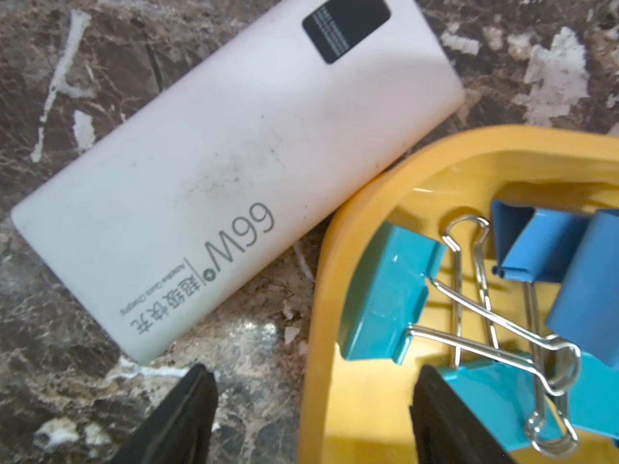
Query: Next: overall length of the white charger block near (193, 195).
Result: 5.6 inches
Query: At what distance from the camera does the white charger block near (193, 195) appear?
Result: 4.1 inches
